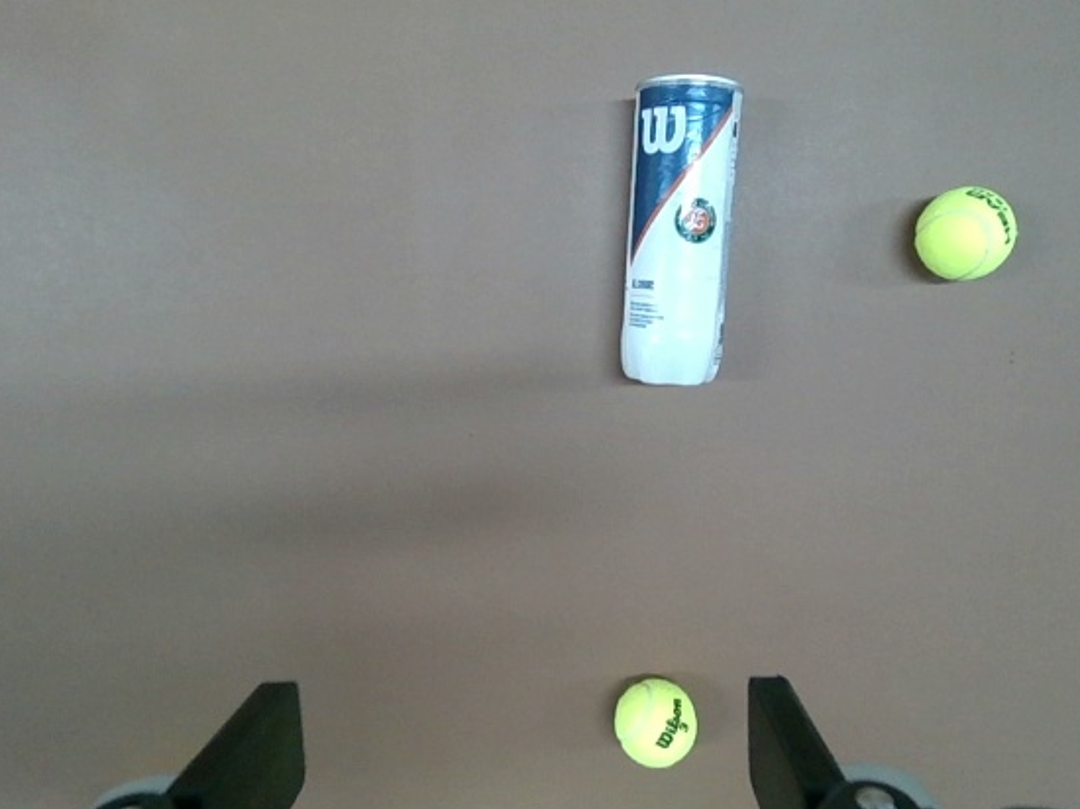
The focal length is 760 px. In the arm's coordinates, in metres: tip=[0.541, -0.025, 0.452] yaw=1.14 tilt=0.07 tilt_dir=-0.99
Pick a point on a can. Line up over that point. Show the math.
Can: at (686, 120)
Where the gripper would land: (576, 389)
Offset right in the image ~ 0.078 m
Offset up in the image ~ 0.192 m
Image right, in the arm's axes = (cos(yaw), sin(yaw)) = (cos(1.14), sin(1.14)) = (0.418, 0.909)
Image up, in the arm's axes = (-sin(yaw), cos(yaw)) = (-0.909, 0.418)
Move = offset right * image right + offset up * image up = 0.078 * (0.418, 0.909) + 0.192 * (-0.909, 0.418) = (-0.142, 0.151) m
New position = tip + move = (0.541, -0.025) + (-0.142, 0.151) = (0.399, 0.126) m
Distance to move = sqrt((-0.142)**2 + 0.151**2) = 0.207 m
Lined up already (within 0.02 m)? 0.207 >= 0.02, so no
